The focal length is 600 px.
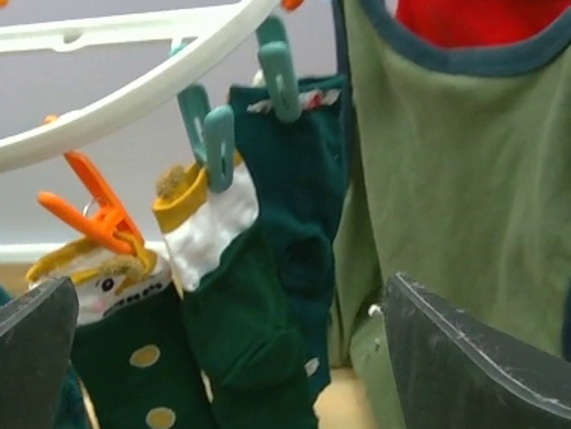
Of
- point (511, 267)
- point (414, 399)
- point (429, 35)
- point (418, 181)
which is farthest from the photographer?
point (429, 35)

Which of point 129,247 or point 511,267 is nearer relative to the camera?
point 129,247

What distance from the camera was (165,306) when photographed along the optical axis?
0.311m

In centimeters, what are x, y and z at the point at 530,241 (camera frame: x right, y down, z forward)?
(13.7, 1.5, 34.1)

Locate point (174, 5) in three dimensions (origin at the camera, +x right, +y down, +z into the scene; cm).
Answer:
(-13.3, -25.1, 70.7)

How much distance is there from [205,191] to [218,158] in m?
0.019

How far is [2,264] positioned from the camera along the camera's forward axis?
91.3cm

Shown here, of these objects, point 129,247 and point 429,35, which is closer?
point 129,247

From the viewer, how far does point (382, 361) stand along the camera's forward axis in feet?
1.830

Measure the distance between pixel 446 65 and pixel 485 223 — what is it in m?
0.103

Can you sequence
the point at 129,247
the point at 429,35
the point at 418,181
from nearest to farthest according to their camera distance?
the point at 129,247 < the point at 418,181 < the point at 429,35

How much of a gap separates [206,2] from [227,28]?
47.1 cm

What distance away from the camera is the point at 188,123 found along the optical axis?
0.282 m

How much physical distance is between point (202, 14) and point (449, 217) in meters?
0.231

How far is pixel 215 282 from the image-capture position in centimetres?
30.7

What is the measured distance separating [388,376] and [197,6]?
47.1cm

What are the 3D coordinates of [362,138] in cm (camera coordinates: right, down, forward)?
(6.1, -6.0, 47.6)

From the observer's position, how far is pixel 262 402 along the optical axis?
0.372 metres

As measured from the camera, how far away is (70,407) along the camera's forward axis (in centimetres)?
35.1

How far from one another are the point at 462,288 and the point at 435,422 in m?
0.333

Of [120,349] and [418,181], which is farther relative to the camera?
[418,181]

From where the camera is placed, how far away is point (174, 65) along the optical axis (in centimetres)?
25.9

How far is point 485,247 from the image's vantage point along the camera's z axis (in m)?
0.394
